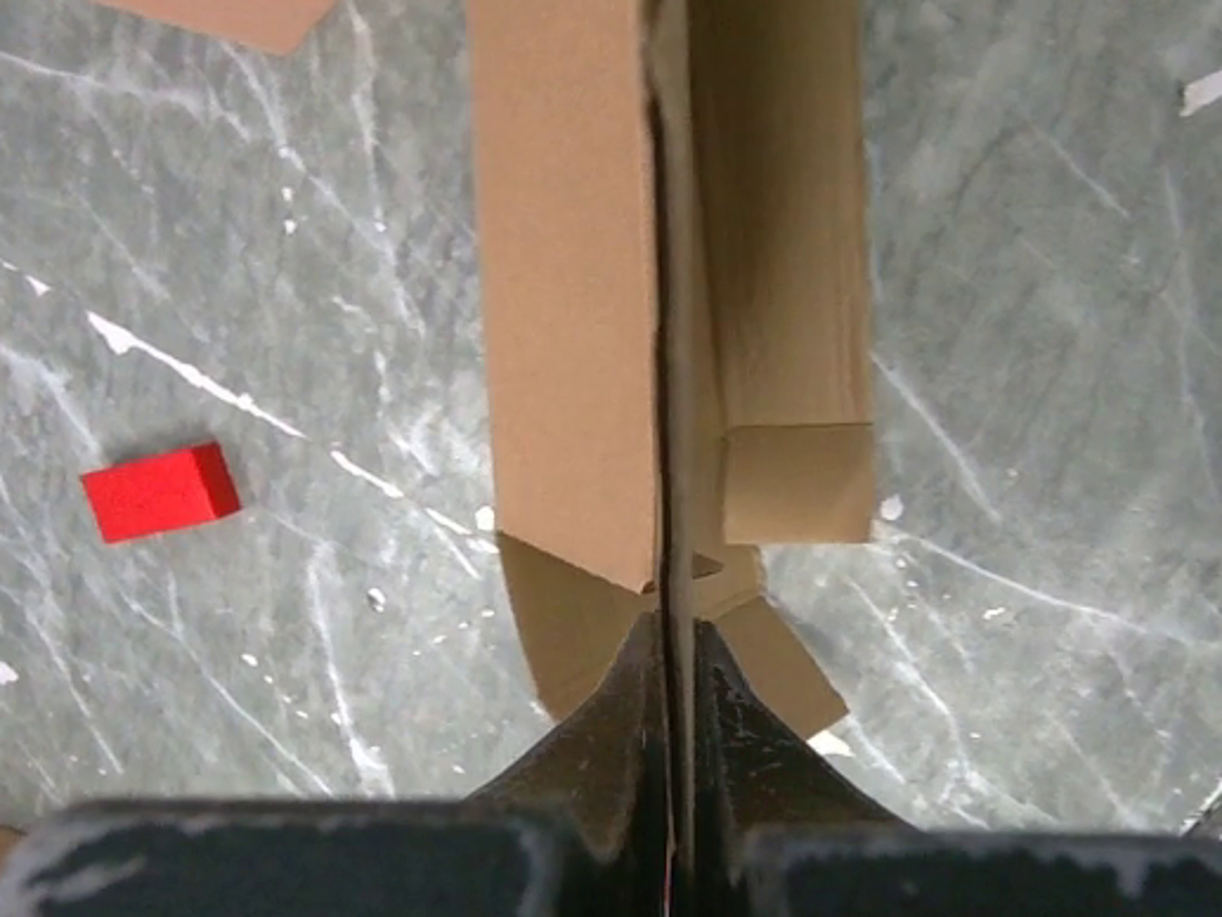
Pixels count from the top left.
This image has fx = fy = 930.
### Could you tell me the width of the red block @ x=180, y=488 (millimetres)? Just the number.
28

